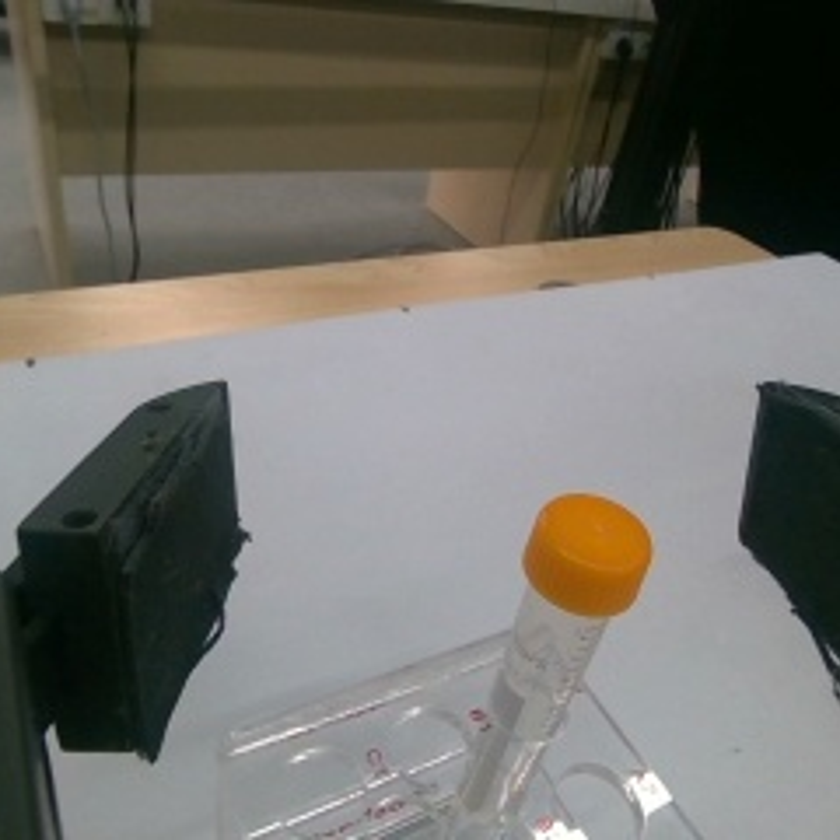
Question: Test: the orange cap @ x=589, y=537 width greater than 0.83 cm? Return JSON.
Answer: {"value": true}

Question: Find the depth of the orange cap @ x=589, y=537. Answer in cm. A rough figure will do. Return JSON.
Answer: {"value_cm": 13}

